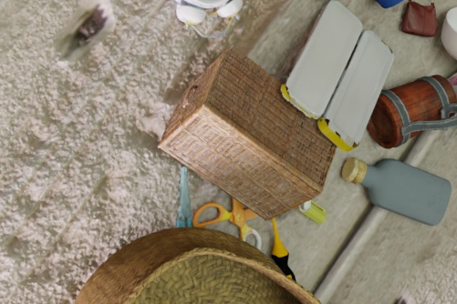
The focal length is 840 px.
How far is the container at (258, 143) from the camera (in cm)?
103.5
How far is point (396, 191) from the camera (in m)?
1.161
